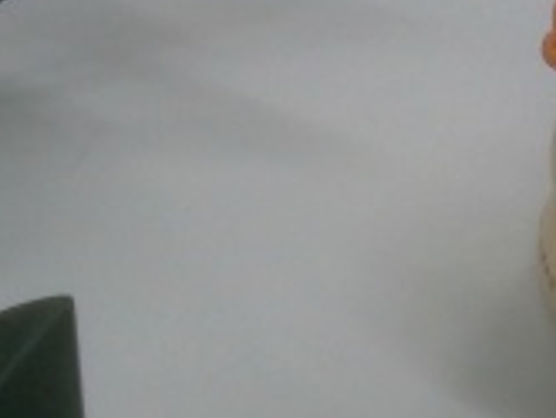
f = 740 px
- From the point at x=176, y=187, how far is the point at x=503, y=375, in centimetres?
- It's about 14 centimetres.
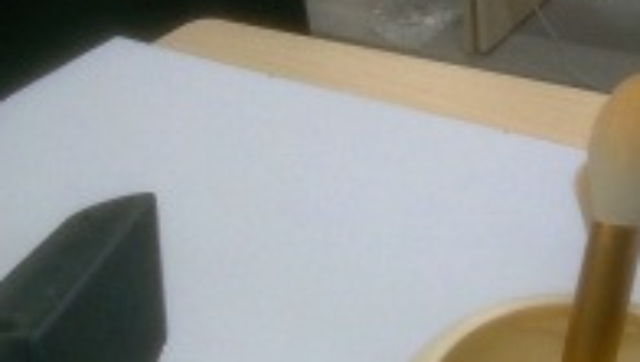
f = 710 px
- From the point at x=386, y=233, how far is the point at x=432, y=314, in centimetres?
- It's about 6 centimetres.
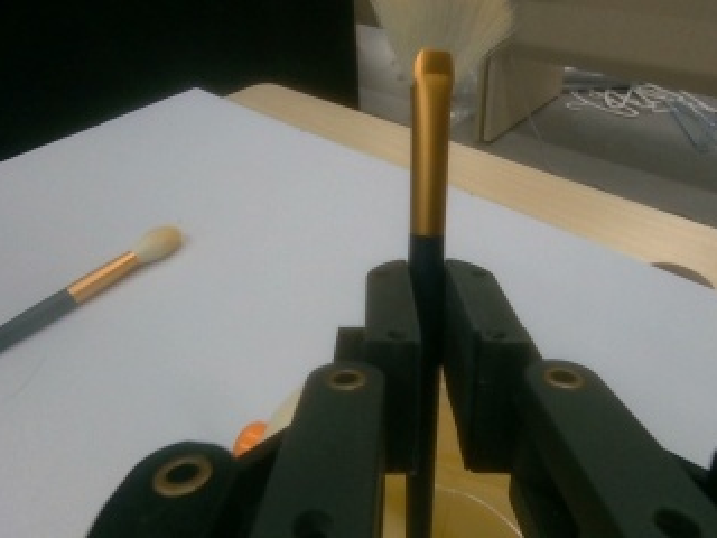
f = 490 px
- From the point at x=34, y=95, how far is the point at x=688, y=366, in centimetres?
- It's about 101 centimetres.
